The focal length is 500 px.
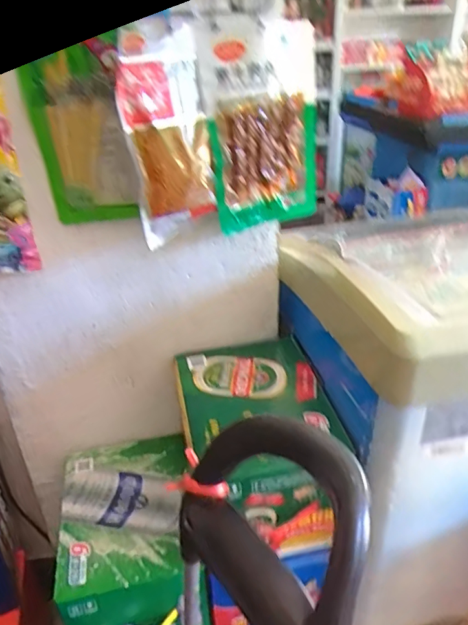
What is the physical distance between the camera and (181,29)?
0.609 metres

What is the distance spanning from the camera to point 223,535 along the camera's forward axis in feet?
1.323

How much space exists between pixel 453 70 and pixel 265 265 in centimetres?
207.2

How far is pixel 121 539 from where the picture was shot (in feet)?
2.495

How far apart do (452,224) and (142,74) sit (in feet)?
2.743

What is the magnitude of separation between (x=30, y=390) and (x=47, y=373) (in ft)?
0.185

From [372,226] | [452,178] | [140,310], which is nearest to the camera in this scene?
[140,310]

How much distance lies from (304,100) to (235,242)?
0.224 meters

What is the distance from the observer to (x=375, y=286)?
27.07 inches

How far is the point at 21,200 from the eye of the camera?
74.1cm

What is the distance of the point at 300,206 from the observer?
775mm

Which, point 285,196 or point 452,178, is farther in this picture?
point 452,178

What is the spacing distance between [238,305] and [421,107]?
2.086m

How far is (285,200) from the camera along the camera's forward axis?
2.481 ft

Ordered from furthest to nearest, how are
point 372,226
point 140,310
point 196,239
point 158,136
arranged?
1. point 372,226
2. point 140,310
3. point 196,239
4. point 158,136

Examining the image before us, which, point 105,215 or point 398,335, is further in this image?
point 105,215

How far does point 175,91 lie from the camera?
63.1 cm

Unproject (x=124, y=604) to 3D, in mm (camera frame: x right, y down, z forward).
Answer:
(-158, 422, 720)

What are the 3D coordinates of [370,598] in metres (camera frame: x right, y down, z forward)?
(0.208, 0.436, 0.759)

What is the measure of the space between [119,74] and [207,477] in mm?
454

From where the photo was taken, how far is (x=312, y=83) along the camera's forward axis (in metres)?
0.694

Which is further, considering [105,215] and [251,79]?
[105,215]

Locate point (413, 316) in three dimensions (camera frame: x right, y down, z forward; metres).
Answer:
(0.227, 0.005, 0.631)
